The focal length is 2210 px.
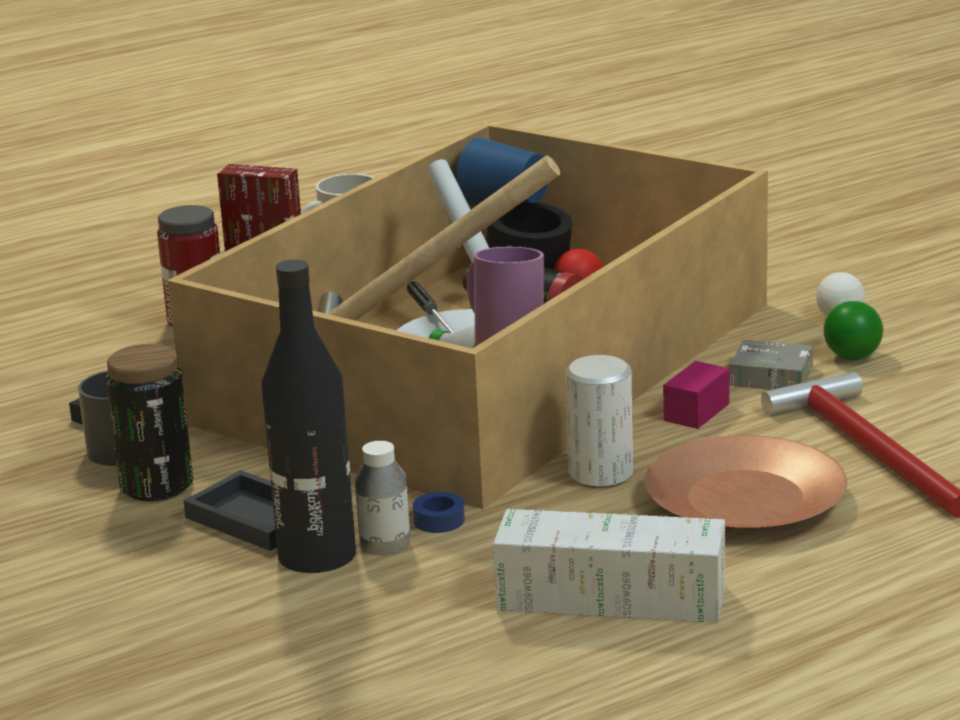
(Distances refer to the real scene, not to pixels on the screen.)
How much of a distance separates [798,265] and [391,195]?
0.524 meters

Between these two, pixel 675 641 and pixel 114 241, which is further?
pixel 114 241

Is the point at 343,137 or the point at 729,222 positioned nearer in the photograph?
the point at 729,222

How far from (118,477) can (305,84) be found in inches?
55.80

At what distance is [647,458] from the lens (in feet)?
7.533

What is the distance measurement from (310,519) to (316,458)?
0.064m

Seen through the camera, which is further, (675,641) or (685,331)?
(685,331)

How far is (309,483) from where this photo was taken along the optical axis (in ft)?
6.787

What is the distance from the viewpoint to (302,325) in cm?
202.9

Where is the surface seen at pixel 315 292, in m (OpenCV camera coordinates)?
(-0.190, -0.078, 2.558)

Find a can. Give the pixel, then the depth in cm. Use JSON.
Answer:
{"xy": [599, 421], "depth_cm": 220.5}

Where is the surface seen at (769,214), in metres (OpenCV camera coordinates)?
(0.384, -0.193, 2.931)

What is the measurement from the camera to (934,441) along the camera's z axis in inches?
90.59

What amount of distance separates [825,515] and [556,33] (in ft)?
5.809

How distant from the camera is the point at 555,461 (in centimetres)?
230.0

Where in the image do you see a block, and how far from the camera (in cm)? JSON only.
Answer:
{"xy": [696, 394], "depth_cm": 233.7}

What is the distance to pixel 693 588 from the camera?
1980 millimetres

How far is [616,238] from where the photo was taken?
2735 mm

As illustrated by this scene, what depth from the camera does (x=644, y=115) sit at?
3341mm
